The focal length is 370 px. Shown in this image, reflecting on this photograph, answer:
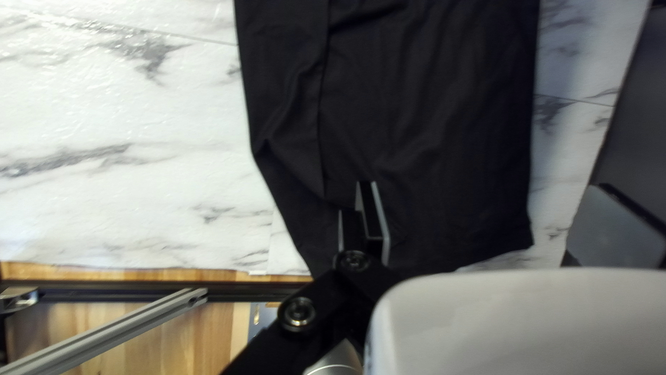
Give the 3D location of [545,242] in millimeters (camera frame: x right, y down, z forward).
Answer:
(342, 82, 561)

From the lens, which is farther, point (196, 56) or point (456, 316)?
point (196, 56)

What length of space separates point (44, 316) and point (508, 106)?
646mm

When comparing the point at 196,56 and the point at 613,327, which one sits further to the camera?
the point at 196,56

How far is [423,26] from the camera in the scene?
435 mm

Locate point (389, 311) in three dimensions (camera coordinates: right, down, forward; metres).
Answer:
(0.014, 0.025, 0.074)

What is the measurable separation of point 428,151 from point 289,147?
0.183m

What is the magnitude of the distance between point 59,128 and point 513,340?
466 mm

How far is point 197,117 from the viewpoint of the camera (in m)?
0.417

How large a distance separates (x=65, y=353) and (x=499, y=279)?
1.294 ft

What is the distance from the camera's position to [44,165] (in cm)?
40.0

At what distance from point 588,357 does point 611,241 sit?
88 millimetres

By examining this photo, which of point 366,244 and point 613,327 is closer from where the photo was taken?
point 613,327

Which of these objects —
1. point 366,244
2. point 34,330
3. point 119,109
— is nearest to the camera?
point 366,244

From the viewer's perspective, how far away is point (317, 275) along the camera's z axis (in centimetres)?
49.1

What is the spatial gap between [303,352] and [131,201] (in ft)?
1.322

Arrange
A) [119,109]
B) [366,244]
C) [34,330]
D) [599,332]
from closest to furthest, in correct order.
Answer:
[599,332] < [366,244] < [119,109] < [34,330]

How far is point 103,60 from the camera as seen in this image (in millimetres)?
384

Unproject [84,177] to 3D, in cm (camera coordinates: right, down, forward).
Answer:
(-26.7, -1.3, 41.1)

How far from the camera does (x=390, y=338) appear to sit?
0.226ft

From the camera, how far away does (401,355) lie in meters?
0.066

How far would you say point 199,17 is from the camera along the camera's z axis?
15.36 inches

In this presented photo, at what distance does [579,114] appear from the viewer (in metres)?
0.509
